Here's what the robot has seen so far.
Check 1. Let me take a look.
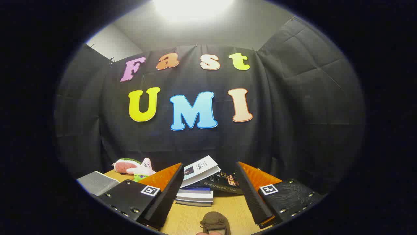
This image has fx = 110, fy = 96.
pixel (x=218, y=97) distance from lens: 879mm
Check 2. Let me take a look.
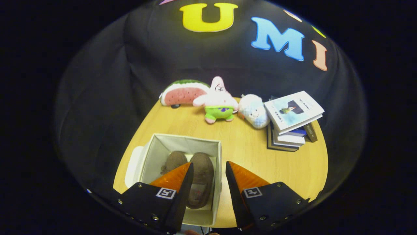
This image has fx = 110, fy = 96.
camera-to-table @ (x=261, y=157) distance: 396mm
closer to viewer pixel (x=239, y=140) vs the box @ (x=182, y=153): the box @ (x=182, y=153)
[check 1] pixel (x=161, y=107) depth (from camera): 803mm
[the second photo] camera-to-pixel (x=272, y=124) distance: 462mm
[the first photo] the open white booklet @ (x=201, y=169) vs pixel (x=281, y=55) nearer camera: the open white booklet @ (x=201, y=169)
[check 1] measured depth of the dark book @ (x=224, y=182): 386mm
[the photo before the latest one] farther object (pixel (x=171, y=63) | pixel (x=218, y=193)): pixel (x=171, y=63)
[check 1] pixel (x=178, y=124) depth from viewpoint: 799mm
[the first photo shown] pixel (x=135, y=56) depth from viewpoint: 840mm
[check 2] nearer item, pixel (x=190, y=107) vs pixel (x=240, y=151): pixel (x=240, y=151)
